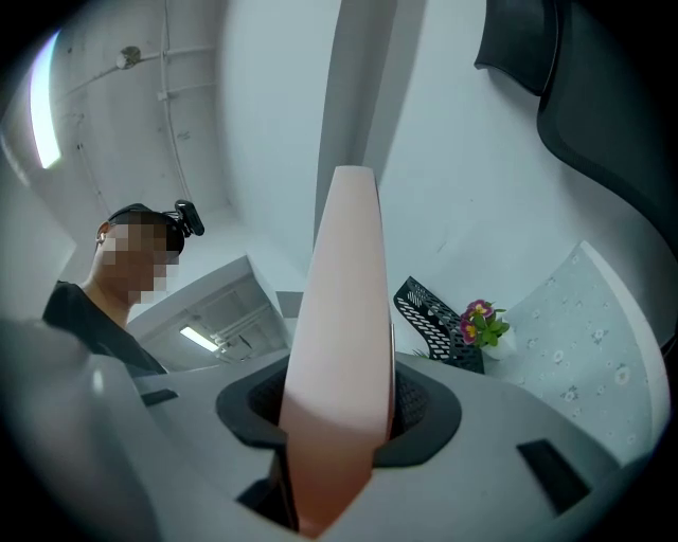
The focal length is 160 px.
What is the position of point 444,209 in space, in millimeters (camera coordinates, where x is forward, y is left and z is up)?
(406, -318, 178)

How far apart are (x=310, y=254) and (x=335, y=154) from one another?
0.463 meters

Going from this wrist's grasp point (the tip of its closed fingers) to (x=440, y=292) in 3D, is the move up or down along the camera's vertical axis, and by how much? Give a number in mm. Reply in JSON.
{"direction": "down", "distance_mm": 35}

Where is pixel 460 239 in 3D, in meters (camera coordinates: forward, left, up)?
(0.409, -0.371, 0.089)

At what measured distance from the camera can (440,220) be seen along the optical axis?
1.415ft

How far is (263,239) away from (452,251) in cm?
128.7

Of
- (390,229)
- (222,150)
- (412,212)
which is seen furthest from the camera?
(222,150)

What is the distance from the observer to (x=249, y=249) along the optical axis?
1179mm

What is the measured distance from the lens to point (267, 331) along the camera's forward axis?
399.7 cm

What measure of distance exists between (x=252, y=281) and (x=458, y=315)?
3068mm

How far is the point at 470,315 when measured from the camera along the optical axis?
28.1 centimetres

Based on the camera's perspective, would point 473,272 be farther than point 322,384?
Yes

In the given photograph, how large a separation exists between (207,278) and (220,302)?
70.69 inches

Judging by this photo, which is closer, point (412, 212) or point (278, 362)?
point (278, 362)

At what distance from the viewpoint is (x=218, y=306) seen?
2.475 m

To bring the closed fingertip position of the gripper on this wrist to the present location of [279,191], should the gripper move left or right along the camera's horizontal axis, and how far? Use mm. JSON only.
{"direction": "left", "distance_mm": 283}

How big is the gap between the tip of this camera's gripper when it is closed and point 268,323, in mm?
4312

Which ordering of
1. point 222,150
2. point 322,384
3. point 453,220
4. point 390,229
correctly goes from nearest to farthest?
1. point 322,384
2. point 453,220
3. point 390,229
4. point 222,150

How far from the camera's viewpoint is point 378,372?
0.075 metres

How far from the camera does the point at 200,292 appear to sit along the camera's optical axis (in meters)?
1.105

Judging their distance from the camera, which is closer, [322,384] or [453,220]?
[322,384]

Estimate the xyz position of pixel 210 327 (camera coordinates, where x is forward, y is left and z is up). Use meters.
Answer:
(2.554, 2.486, -1.151)

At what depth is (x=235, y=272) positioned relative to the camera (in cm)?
127.6

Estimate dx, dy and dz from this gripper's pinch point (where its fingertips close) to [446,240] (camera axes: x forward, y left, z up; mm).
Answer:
(337, -352, 142)

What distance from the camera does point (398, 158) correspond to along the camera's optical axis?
0.425 m

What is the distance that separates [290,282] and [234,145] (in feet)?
3.660

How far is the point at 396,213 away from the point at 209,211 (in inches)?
83.01
